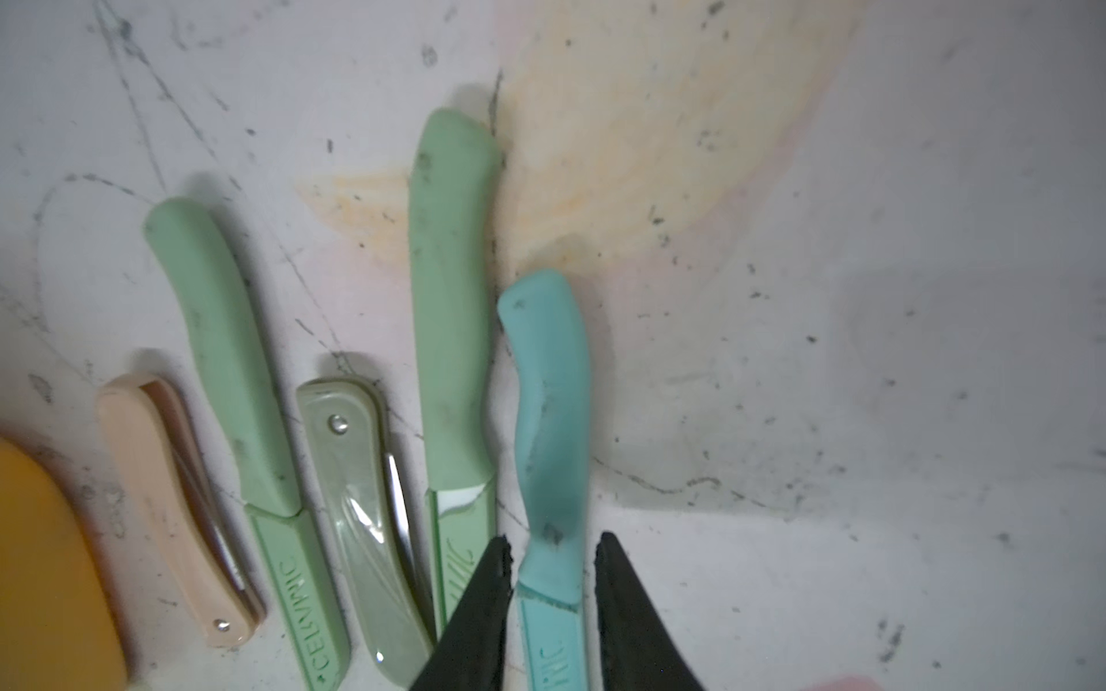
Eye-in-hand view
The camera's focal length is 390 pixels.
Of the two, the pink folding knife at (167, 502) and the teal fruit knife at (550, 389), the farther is the pink folding knife.
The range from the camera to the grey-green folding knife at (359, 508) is 11.0 cm.
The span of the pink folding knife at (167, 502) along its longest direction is 9.9 cm.
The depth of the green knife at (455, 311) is 9.0 cm.
